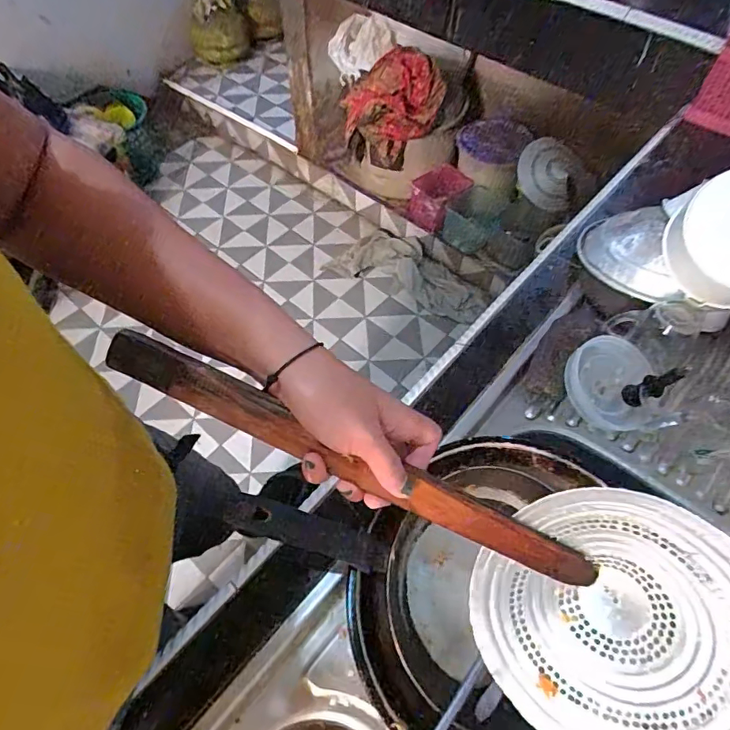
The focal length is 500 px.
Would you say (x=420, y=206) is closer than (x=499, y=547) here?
No

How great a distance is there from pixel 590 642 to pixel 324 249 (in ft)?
5.869

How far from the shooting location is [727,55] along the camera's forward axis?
83.4 centimetres

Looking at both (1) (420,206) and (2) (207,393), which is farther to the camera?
(1) (420,206)

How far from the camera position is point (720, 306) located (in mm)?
616

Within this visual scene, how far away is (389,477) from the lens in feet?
1.077

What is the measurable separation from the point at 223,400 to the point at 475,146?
1696 millimetres

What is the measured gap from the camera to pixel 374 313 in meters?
1.770

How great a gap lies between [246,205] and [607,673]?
2239mm

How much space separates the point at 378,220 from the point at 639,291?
1.493 meters

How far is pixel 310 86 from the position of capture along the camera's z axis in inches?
73.32

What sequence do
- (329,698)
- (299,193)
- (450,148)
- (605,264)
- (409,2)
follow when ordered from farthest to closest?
(299,193)
(450,148)
(409,2)
(605,264)
(329,698)

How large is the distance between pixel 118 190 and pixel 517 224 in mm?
1538

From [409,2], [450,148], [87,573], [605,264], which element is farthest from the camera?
[450,148]

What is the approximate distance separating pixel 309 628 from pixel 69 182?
43.2cm

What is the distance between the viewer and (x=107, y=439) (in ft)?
1.000

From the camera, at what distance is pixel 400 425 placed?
13.28 inches

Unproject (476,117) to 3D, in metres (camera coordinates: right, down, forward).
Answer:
(0.384, -0.858, 1.721)

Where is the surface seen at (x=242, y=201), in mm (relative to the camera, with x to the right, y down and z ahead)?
(-561, -745, 2268)

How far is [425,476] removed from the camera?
353 millimetres

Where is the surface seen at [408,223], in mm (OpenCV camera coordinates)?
(170, -549, 1924)

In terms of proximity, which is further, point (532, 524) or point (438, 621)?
point (438, 621)

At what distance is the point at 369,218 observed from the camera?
6.714 ft
